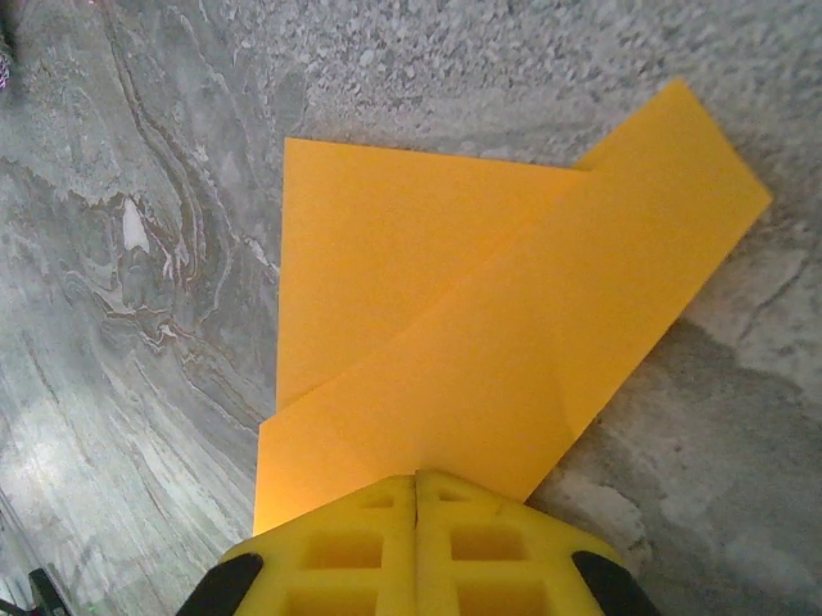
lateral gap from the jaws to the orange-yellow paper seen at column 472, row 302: right: 0.8 cm
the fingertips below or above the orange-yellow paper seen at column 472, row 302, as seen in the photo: below
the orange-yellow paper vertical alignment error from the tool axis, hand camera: up: 4.0 cm
